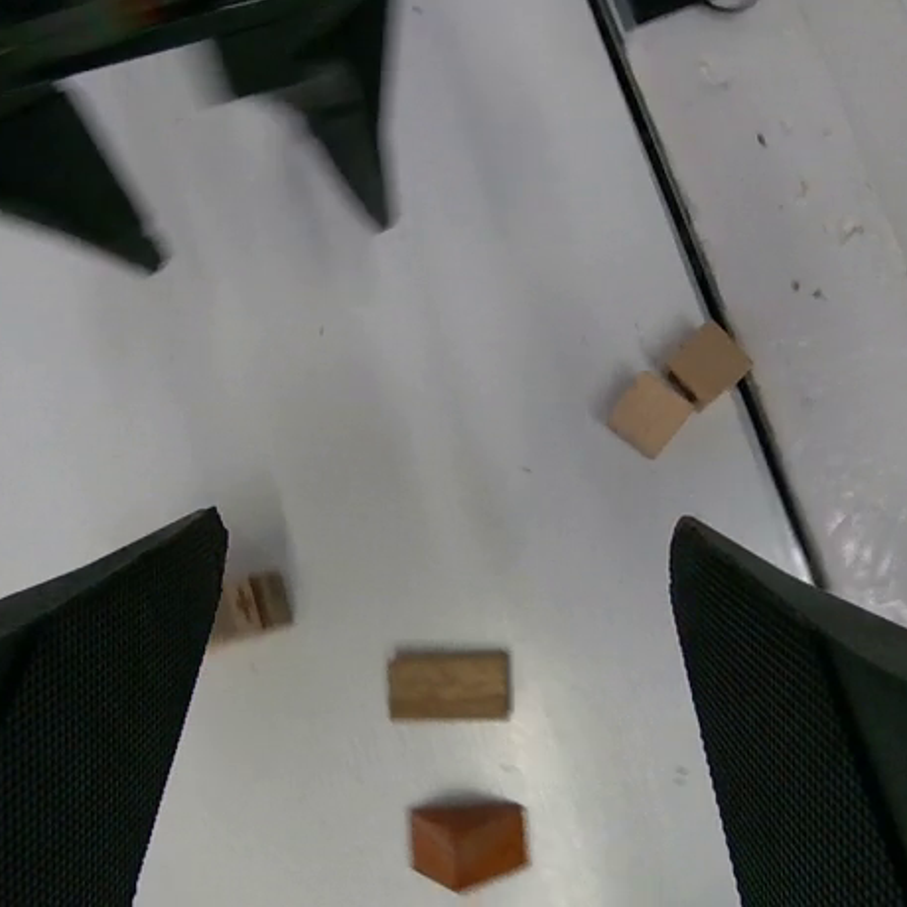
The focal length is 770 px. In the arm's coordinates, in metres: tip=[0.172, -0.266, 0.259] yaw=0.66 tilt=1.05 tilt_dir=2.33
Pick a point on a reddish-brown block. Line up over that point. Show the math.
Reddish-brown block: at (470, 840)
Going straight down, the gripper lands at: (546, 551)
Error right in the picture ≈ -0.034 m
Error up in the picture ≈ -0.135 m
Picture right, in the arm's axes = (cos(yaw), sin(yaw)) = (cos(0.66), sin(0.66)) = (0.790, 0.613)
Picture up, in the arm's axes = (-sin(yaw), cos(yaw)) = (-0.613, 0.790)
Move = error right · picture right + error up · picture up = -0.034 · (0.790, 0.613) + (-0.135) · (-0.613, 0.790) = (0.056, -0.127) m
New position = tip + move = (0.172, -0.266) + (0.056, -0.127) = (0.228, -0.393) m
Length of the move = √(0.056² + (-0.127)²) = 0.139 m
Lined up before the move (within 0.02 m)? 0.139 ≥ 0.02, so no
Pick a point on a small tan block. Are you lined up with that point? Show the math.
Small tan block: at (255, 604)
Going straight down, the gripper lands at: (546, 551)
Error right in the picture ≈ -0.143 m
Error up in the picture ≈ -0.028 m
Picture right, in the arm's axes = (cos(yaw), sin(yaw)) = (cos(0.66), sin(0.66)) = (0.790, 0.613)
Picture up, in the arm's axes = (-sin(yaw), cos(yaw)) = (-0.613, 0.790)
Move = error right · picture right + error up · picture up = -0.143 · (0.790, 0.613) + (-0.028) · (-0.613, 0.790) = (-0.096, -0.110) m
New position = tip + move = (0.172, -0.266) + (-0.096, -0.110) = (0.076, -0.376) m
Length of the move = √((-0.096)² + (-0.110)²) = 0.146 m
Lined up (within 0.02 m)? 0.146 ≥ 0.02, so no
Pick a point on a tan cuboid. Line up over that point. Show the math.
Tan cuboid: at (450, 685)
Going straight down, the gripper lands at: (546, 551)
Error right in the picture ≈ -0.046 m
Error up in the picture ≈ -0.066 m
Picture right, in the arm's axes = (cos(yaw), sin(yaw)) = (cos(0.66), sin(0.66)) = (0.790, 0.613)
Picture up, in the arm's axes = (-sin(yaw), cos(yaw)) = (-0.613, 0.790)
Move = error right · picture right + error up · picture up = -0.046 · (0.790, 0.613) + (-0.066) · (-0.613, 0.790) = (0.004, -0.080) m
New position = tip + move = (0.172, -0.266) + (0.004, -0.080) = (0.176, -0.346) m
Length of the move = √(0.004² + (-0.080)²) = 0.080 m
Lined up before the move (within 0.02 m)? 0.080 ≥ 0.02, so no
